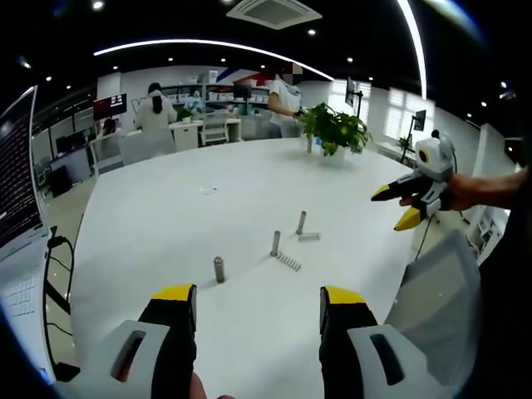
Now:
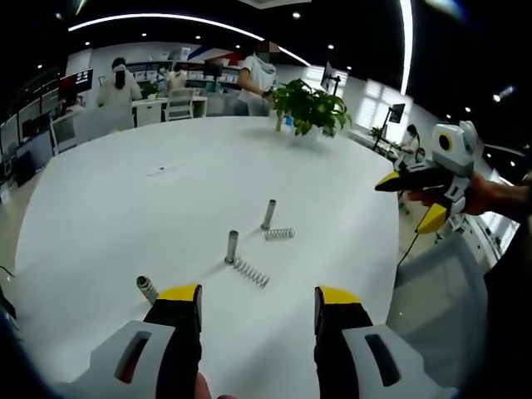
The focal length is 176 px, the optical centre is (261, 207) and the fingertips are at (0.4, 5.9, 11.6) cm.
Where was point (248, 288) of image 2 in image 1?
[286, 272]
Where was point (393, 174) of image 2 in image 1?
[385, 186]
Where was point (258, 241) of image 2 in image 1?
[294, 241]
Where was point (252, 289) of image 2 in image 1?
[289, 273]
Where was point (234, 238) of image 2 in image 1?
[278, 236]
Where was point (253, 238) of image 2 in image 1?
[290, 239]
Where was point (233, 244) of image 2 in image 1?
[277, 242]
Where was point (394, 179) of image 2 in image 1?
[385, 190]
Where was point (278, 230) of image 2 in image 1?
[309, 234]
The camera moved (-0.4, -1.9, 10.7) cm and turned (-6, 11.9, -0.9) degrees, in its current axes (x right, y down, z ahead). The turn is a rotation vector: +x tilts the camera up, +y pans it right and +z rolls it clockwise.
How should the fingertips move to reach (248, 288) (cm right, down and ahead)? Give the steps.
Same point in image 1: (286, 272)
Lens distortion: small
Without the rotation = (286, 272) rotated by (6, -11.9, 0.9) degrees = (248, 251)
Shift in y = 251 - 288 = -37 px
Pixels from centre = 251 - 207 = 44 px
Depth = (focal length * move down - pixels from centre * move ahead) / shift = (176 * (-1.9) - 44 * 10.7) / (-37) = (-334.4 - 470.8) / (-37) = -805.2 / (-37) = 21.8 cm
Right of the camera ≈ -1.8 cm
Down from the camera ≈ 10.9 cm
From the fingertips = (right, down, depth) - fingertips = (-1.8, 10.9, 21.8) - (0.4, 5.9, 11.6) = (-2.2, 5.0, 10.2) cm
Between the fingers? no
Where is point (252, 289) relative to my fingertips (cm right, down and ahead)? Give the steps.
Same point in image 1: (289, 273)
Lens distortion: small
Without the rotation = (289, 273) rotated by (6, -11.9, 0.9) degrees = (251, 252)
Shift in y = 252 - 289 = -37 px
Pixels from centre = 252 - 207 = 45 px
Depth = (focal length * move down - pixels from centre * move ahead) / shift = (176 * (-1.9) - 45 * 10.7) / (-37) = (-334.4 - 481.5) / (-37) = -815.9 / (-37) = 22.1 cm
Right of the camera ≈ -1.3 cm
Down from the camera ≈ 11.2 cm
From the fingertips = (right, down, depth) - fingertips = (-1.3, 11.2, 22.1) - (0.4, 5.9, 11.6) = (-1.7, 5.3, 10.5) cm
Between the fingers? no
